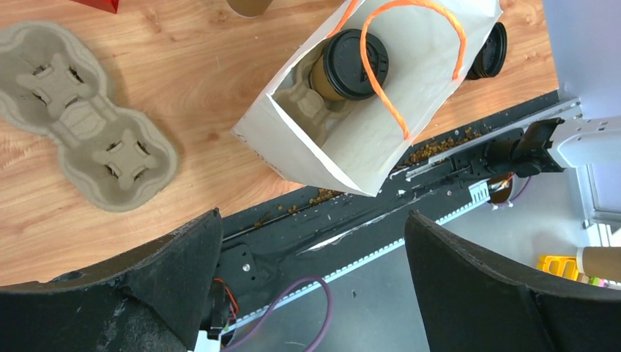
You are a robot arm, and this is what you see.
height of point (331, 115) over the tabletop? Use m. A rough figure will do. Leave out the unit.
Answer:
0.04
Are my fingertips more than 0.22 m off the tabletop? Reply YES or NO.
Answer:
YES
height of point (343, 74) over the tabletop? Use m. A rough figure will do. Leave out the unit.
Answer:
0.12
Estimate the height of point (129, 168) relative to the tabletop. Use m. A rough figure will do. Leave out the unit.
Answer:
0.03
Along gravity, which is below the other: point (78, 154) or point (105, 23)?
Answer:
point (105, 23)
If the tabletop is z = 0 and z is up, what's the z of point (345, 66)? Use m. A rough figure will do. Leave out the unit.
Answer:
0.12
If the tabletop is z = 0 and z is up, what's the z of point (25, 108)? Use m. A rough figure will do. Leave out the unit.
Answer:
0.06
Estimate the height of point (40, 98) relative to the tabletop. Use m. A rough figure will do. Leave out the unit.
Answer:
0.04
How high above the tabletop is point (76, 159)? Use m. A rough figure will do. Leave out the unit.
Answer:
0.06
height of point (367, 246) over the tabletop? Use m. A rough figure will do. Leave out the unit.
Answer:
0.00
